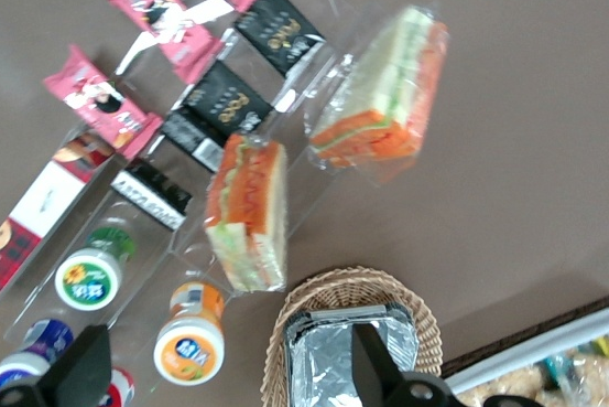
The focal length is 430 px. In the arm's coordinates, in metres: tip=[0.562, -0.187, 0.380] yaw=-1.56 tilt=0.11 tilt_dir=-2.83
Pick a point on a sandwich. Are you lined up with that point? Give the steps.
Sandwich: at (250, 214)
Spot straight below the gripper: (241, 213)
Gap right in the image ≈ 0.007 m
Gap up in the image ≈ -0.001 m
Image right, in the arm's axes = (cos(yaw), sin(yaw)) = (cos(-1.56), sin(-1.56)) = (0.011, -1.000)
Image up, in the arm's axes = (-sin(yaw), cos(yaw)) = (1.000, 0.011)
Move = gap right · image right + gap up · image up = 0.007 · (0.011, -1.000) + (-0.001) · (1.000, 0.011) = (-0.001, -0.007) m
New position = tip + move = (0.562, -0.187) + (-0.001, -0.007) = (0.561, -0.194) m
Distance to move = √((-0.001)² + (-0.007)²) = 0.007 m
Lined up (within 0.02 m)? 0.007 < 0.02, so yes
